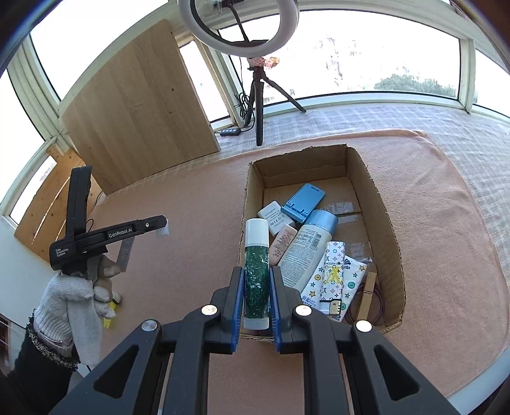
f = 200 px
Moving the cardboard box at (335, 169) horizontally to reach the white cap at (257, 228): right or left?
left
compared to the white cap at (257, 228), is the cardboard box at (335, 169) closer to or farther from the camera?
farther
